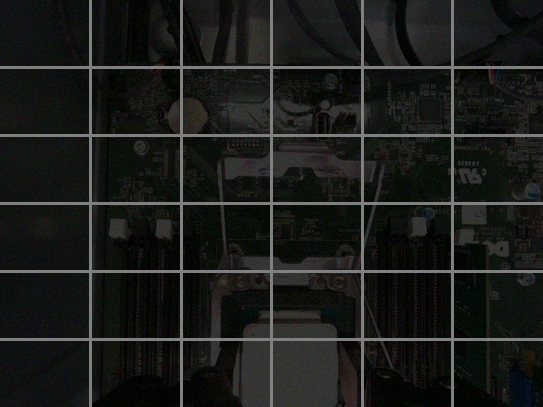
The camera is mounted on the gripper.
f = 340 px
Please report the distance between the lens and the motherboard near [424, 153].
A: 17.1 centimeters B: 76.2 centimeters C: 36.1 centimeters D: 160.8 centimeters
A
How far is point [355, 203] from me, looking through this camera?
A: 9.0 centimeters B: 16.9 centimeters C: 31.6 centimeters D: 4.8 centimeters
B
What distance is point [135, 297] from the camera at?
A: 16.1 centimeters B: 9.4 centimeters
A
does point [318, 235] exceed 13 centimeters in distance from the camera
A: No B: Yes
B
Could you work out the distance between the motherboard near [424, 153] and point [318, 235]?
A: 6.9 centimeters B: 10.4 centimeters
A
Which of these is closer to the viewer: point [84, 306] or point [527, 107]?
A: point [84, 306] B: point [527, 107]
A
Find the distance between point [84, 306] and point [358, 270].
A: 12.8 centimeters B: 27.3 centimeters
A
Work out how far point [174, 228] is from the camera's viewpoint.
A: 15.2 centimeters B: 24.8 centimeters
A
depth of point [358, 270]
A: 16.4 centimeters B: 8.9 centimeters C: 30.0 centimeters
A
